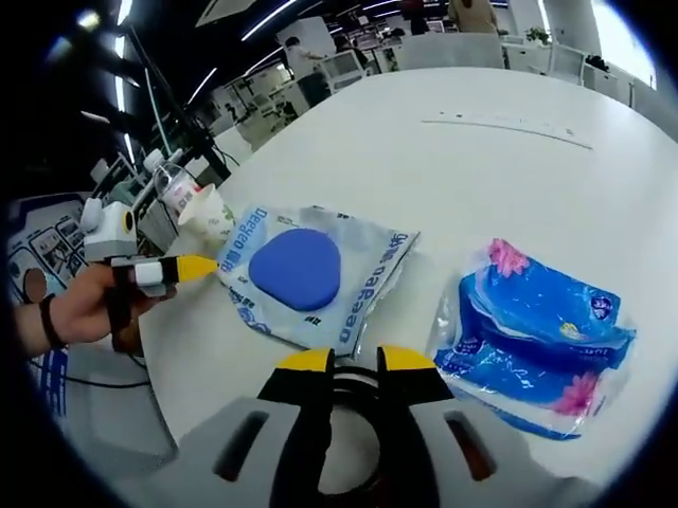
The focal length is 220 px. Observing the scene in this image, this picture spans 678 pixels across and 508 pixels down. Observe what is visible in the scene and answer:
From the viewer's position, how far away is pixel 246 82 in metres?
3.618

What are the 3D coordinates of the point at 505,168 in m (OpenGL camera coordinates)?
(0.170, 0.086, -0.190)

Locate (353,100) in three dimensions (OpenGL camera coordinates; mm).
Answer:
(10, 434, -556)

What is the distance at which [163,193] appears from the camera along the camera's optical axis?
0.224 meters

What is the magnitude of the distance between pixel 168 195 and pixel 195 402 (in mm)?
262

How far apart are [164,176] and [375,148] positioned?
0.310m

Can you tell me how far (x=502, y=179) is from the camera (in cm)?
18.3

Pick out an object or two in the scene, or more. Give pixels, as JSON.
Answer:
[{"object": "wipes pack", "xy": [535, 339]}]

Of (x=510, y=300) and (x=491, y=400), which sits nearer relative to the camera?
(x=491, y=400)

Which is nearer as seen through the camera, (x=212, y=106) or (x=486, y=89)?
(x=486, y=89)

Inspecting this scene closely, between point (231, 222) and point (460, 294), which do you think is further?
point (231, 222)

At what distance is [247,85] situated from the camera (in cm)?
366.9

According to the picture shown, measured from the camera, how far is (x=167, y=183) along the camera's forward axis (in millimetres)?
225

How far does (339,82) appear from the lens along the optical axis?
232.0cm

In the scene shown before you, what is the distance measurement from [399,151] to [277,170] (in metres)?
0.231

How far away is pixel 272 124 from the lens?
381.3 centimetres

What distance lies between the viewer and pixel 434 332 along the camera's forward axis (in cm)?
11.0

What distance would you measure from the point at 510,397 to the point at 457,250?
115 millimetres
